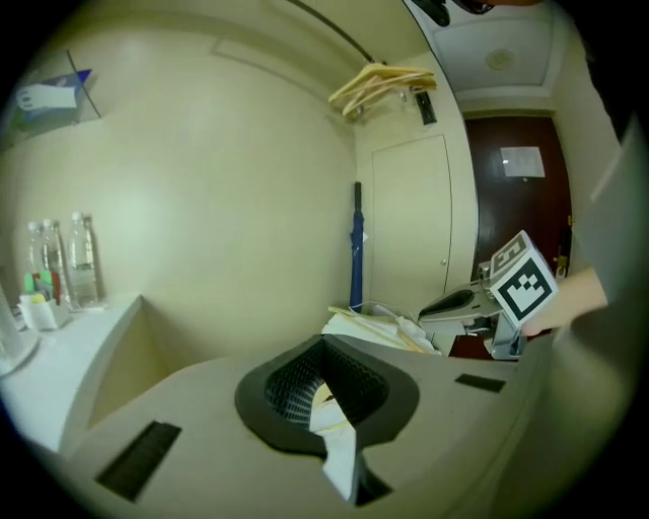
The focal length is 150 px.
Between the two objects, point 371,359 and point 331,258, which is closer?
point 371,359

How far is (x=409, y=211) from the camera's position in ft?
2.00

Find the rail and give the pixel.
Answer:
(333, 25)

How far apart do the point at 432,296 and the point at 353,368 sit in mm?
682

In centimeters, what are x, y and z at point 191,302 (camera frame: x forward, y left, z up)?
(34.1, 37.4, -12.8)

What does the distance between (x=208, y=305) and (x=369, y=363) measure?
0.48 metres

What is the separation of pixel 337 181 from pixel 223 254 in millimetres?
568

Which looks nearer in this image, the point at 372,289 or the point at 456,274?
the point at 456,274

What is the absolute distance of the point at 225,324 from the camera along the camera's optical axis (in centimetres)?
41.1

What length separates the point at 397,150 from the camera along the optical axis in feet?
1.95

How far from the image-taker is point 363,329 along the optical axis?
0.50 meters

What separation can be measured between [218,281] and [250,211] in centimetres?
23.2

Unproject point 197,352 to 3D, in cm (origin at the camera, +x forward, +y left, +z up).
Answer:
(34.6, 39.3, -29.6)

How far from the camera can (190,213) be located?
32.1cm

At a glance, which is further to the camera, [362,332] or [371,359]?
[362,332]

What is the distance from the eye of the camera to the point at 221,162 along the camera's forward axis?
0.35 meters

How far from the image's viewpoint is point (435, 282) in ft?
1.84

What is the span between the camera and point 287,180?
0.51 m
